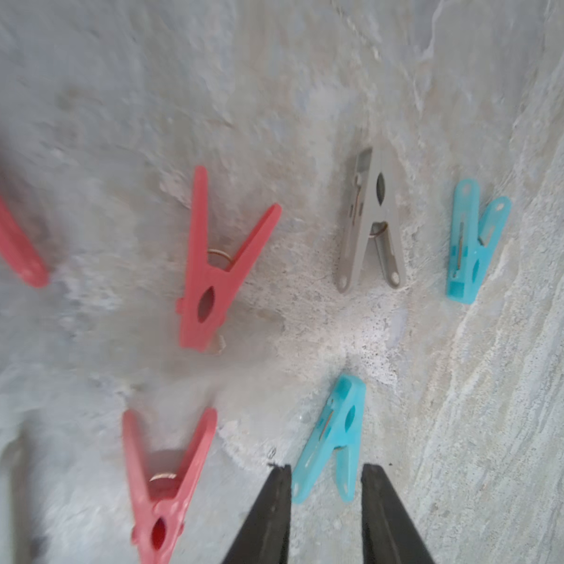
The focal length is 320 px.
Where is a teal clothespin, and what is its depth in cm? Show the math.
Position in the image: (337, 430)
Edges: (309, 438), (360, 443)
Size in the image = √((360 - 309)² + (443 - 438)²) = 51 px
Actual size ≈ 2.3 cm
Distance from the camera = focal length × actual size / size in the image = 320 × 2.3 / 51 = 14.4 cm
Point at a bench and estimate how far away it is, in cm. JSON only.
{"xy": [499, 391], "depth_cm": 20.4}
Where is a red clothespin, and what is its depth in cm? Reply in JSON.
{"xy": [214, 280], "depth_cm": 10.5}
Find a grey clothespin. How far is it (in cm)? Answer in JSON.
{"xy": [372, 219], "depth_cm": 12.9}
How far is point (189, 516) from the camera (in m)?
0.126
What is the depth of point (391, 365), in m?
0.160
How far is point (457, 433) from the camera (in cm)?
19.1
